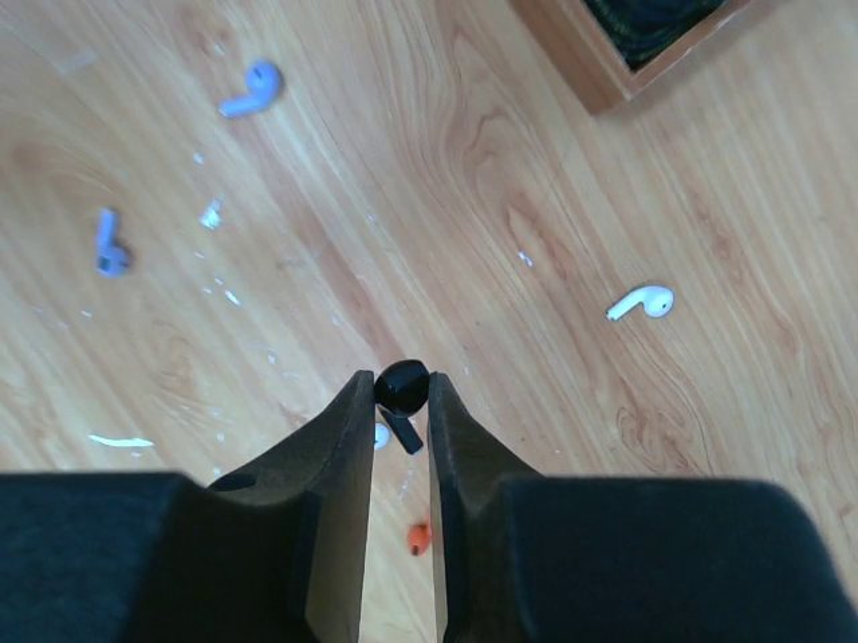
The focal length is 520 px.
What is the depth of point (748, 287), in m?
0.27
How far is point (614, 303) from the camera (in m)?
0.27
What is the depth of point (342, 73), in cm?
24.7
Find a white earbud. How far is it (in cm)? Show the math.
Location: (657, 298)
Edge pixels: (616, 304), (673, 299)
Size in the image = √((673 - 616)² + (304 - 299)²) = 57 px
True size ≈ 2.8 cm
Distance = focal length × true size / size in the image = 520 × 2.8 / 57 = 25.5 cm
